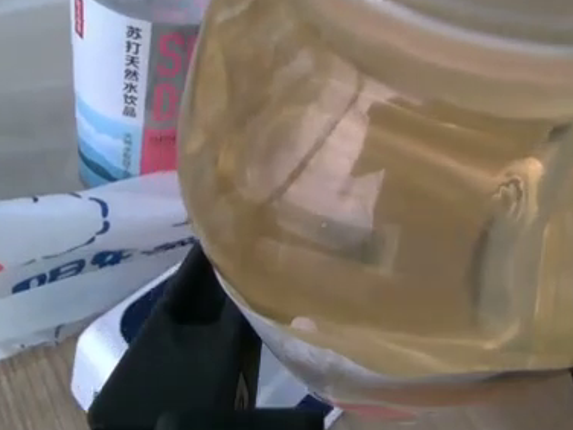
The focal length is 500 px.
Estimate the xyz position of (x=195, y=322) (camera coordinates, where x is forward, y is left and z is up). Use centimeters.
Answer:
(8.6, 1.5, -1.8)

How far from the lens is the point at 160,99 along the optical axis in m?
0.203

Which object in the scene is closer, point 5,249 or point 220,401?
point 220,401

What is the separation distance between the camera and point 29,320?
0.220 metres

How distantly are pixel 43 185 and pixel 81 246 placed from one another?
0.092 metres

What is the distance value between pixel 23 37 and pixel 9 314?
167mm

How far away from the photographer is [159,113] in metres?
0.208

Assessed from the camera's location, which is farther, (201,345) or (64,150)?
(64,150)

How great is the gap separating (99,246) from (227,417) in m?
0.158

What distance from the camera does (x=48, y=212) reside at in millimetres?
189

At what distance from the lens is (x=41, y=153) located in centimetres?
29.1

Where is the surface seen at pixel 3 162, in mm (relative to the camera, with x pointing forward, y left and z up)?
(281, 146, 28)

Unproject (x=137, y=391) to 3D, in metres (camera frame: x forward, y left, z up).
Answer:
(0.076, 0.021, -0.025)

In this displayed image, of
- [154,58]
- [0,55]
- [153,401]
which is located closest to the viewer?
[153,401]

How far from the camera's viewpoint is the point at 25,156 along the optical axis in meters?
0.287

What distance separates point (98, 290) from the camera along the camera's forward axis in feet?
0.754

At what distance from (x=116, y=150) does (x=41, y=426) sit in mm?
114

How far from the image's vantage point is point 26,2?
11.32 inches

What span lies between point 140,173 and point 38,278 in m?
0.058

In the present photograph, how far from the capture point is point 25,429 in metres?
0.212

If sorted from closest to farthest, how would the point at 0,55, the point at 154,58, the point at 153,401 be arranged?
1. the point at 153,401
2. the point at 154,58
3. the point at 0,55

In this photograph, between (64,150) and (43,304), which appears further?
(64,150)

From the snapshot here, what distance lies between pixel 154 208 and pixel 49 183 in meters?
0.104
